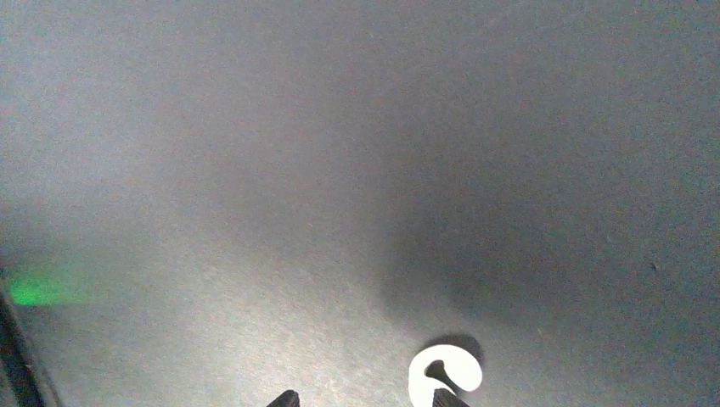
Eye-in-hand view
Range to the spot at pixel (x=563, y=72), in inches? 5.6 inches
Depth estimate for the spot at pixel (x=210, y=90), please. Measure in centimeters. 19.5 centimeters
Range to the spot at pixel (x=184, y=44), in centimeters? 20.5 centimeters
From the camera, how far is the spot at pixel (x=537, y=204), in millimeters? 141 millimeters
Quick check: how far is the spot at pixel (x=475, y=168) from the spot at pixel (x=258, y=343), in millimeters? 125 millimeters
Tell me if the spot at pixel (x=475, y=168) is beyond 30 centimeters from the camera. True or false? false
